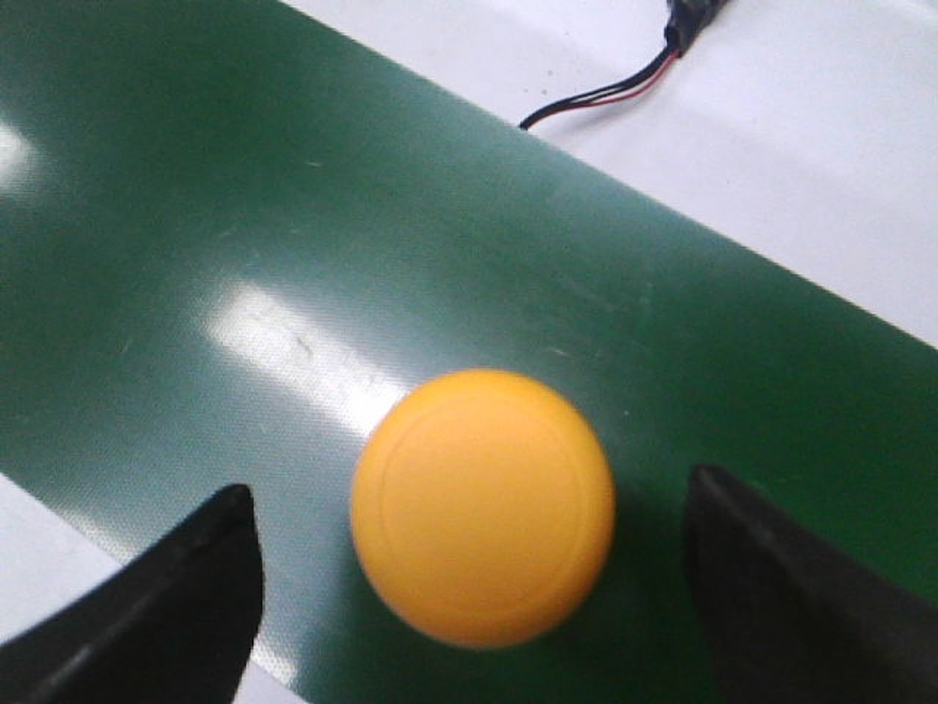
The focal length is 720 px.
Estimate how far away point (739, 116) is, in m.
0.270
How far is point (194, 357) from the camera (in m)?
0.187
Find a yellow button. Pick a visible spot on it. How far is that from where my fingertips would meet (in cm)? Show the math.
Where the fingertips would meet: pixel (483, 533), depth ≈ 11.7 cm
Yellow button: pixel (484, 495), depth ≈ 11.2 cm
Ahead = object depth − fingertip depth = 11.2 − 11.7 = -0.5 cm
Right of the fingertips ≈ 0.0 cm
Down from the fingertips ≈ -0.7 cm
Total distance = √(ahead² + right² + down²) = √((-0.5)² + 0.0² + (-0.7)²) = 0.9 cm
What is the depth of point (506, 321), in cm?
18.4
